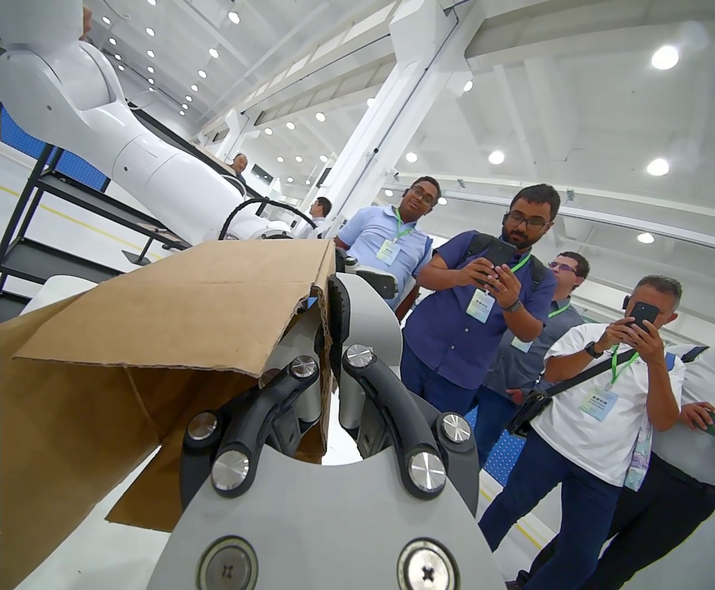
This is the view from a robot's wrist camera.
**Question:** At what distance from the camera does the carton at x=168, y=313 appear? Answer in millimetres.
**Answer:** 85

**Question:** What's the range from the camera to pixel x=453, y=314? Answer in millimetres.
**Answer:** 1126

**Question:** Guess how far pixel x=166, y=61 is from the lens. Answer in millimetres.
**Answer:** 5389

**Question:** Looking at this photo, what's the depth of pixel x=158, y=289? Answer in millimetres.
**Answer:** 99

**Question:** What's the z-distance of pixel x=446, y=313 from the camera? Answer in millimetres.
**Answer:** 1143

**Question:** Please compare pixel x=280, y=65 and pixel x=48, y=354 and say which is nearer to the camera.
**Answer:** pixel x=48, y=354

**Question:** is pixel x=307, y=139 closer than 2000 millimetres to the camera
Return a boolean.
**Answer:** false

